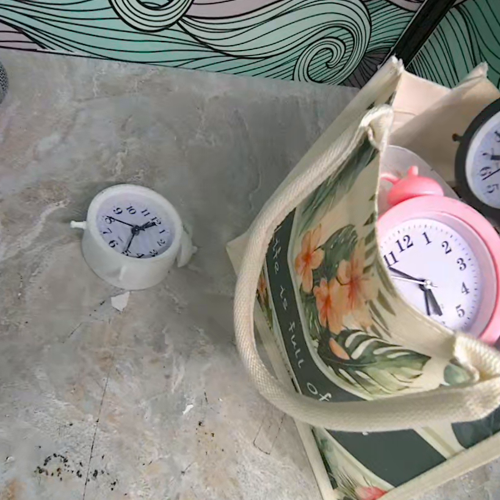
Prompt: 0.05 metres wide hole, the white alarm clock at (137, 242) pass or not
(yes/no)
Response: No.

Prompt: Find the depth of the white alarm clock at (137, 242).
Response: Approximately 38.3 centimetres.

